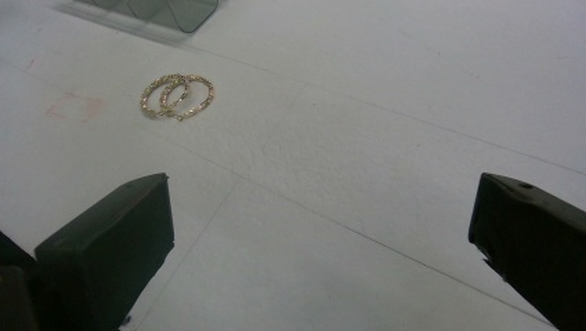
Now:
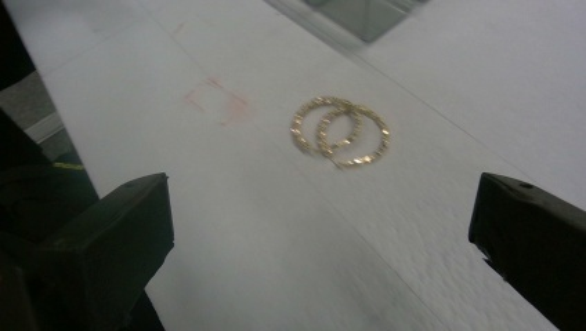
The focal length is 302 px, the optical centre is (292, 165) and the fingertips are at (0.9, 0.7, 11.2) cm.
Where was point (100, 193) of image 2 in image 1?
out of view
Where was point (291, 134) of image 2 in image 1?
[141, 110]
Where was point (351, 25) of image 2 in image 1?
[176, 24]
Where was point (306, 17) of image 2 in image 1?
[140, 29]
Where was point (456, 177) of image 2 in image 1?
[263, 98]
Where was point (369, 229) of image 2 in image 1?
[208, 151]
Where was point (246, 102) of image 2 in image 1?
[101, 100]
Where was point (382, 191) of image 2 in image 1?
[213, 124]
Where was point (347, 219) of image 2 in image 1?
[192, 150]
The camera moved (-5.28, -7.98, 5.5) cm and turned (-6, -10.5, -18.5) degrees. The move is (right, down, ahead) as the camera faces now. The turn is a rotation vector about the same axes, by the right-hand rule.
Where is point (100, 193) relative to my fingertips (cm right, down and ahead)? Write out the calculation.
Same point in image 1: out of view, so can't triangulate
Depth by eye ≈ 19.6 cm
Right of the camera ≈ -12.6 cm
Down from the camera ≈ 1.9 cm
Offset = (right, down, depth) − fingertips = (-12.6, 1.9, 19.6) − (0.9, 0.7, 11.2) = (-13.5, 1.2, 8.4) cm
If I closed now, would that point be between the fingertips? no
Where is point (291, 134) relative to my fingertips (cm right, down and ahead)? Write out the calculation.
Same point in image 1: (141, 110)
Lens distortion: small
Without the rotation = (141, 110) rotated by (6, 10.5, 18.5) degrees = (229, 46)
Shift in y = 46 − 134 = -88 px
Pixels from centre = 46 − 165 = -119 px
Depth = (focal length × move down − pixels from centre × move ahead) ÷ shift = (302 × (-7.98) − (-119) × 5.5) ÷ (-88) = (-2409.96 − (-654.5)) ÷ (-88) = -1755.46 ÷ (-88) = 19.9 cm
Right of the camera = (x − centre x) × depth ÷ focal length = (291 − 292) × 19.9 ÷ 302 = -0.1 cm
Down from the camera = (y − centre y) × depth ÷ focal length = (134 − 165) × 19.9 ÷ 302 = -2.0 cm
Offset = (right, down, depth) − fingertips = (-0.1, -2.0, 19.9) − (0.9, 0.7, 11.2) = (-1.0, -2.7, 8.7) cm
If I closed now, would that point be between the fingertips? no
